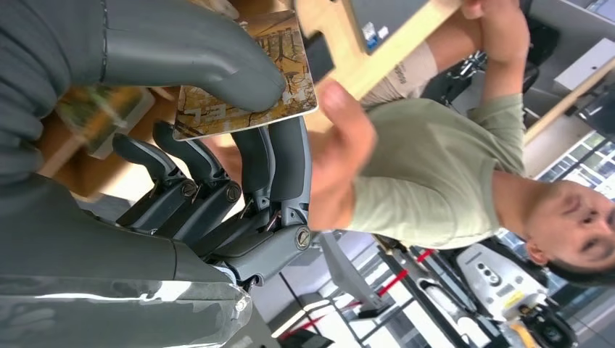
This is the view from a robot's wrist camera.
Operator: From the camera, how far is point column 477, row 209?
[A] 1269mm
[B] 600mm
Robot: B
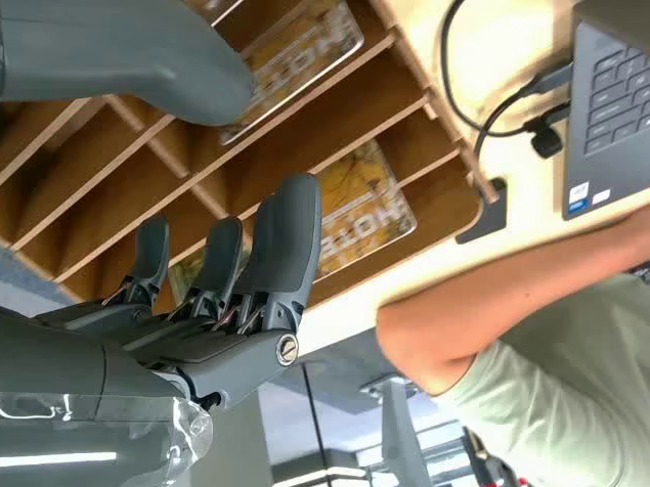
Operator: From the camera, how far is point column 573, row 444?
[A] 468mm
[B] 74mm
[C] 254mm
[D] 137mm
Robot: A
